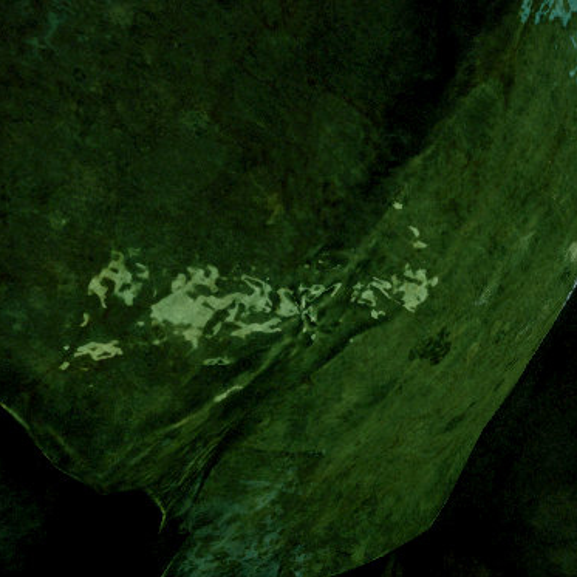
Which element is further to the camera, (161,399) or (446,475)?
(446,475)

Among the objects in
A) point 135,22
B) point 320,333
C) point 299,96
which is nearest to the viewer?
point 135,22

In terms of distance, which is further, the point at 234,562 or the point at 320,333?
the point at 234,562

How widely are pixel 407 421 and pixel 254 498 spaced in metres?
0.72

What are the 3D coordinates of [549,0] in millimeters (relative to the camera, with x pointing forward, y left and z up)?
(1365, -751, 824)

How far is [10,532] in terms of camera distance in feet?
7.09

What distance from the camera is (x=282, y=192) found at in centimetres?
129

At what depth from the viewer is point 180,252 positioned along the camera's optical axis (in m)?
1.21

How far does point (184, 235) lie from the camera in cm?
121

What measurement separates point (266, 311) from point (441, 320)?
700 millimetres

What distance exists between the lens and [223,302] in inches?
49.5

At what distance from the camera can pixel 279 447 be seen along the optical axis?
1.64 m

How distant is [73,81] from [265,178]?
0.44 m

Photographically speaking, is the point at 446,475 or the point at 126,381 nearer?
the point at 126,381

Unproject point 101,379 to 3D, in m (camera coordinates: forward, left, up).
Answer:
(1.18, 0.41, -0.21)

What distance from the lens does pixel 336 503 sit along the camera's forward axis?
83.7 inches

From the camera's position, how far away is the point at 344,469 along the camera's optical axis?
1.97 m

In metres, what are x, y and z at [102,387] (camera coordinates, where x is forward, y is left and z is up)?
(1.18, 0.41, -0.23)

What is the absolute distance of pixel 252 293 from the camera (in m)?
1.28

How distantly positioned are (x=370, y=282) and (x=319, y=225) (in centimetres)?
25

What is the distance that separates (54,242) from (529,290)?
174 centimetres

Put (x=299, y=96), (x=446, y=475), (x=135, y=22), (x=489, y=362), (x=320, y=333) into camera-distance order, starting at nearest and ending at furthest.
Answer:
(x=135, y=22) < (x=299, y=96) < (x=320, y=333) < (x=489, y=362) < (x=446, y=475)

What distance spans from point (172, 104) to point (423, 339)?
105cm
